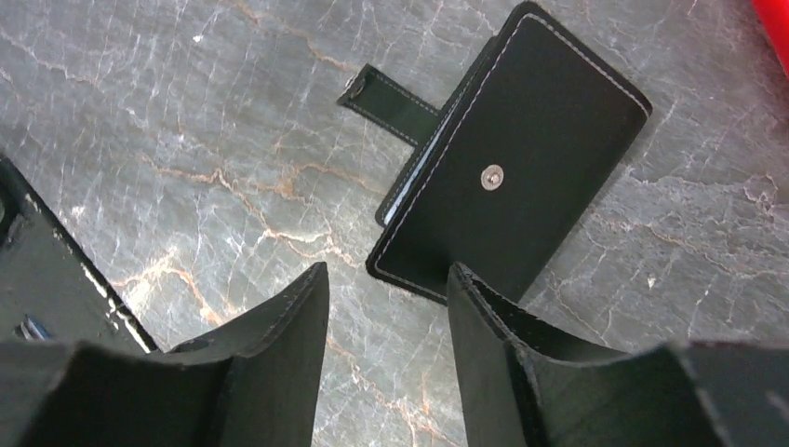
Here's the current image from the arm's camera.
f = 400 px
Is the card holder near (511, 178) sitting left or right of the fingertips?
right
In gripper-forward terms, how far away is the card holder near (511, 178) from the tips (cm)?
2.4cm
